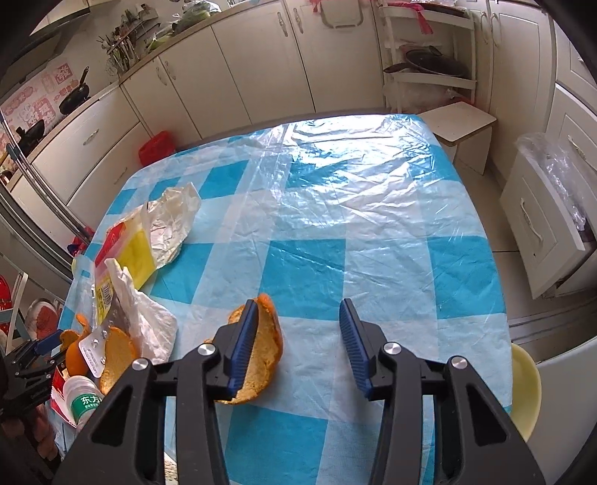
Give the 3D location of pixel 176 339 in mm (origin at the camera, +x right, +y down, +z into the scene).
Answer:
(-89, 65, 141)

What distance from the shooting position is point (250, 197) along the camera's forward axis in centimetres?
20.4

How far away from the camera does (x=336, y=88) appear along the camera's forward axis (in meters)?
0.909

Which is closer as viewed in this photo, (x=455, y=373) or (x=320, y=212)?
(x=455, y=373)

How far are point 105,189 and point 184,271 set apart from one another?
129.9 centimetres

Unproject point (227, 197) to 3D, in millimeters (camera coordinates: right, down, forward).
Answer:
(-70, -52, 214)

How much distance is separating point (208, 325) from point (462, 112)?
2.888 ft

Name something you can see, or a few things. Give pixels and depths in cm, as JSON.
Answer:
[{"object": "bench", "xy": [457, 122], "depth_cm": 47.9}]

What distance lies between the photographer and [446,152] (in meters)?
0.480

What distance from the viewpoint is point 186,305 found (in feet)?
0.512

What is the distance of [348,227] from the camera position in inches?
6.20

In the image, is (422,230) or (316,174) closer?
(422,230)

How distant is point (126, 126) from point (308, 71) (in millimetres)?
1153

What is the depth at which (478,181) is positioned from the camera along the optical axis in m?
0.649

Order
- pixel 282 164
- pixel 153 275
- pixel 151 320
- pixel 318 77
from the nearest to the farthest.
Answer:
1. pixel 151 320
2. pixel 153 275
3. pixel 282 164
4. pixel 318 77

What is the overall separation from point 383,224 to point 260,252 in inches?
3.55

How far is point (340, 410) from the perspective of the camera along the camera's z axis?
0.095m

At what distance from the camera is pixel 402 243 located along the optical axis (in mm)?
139
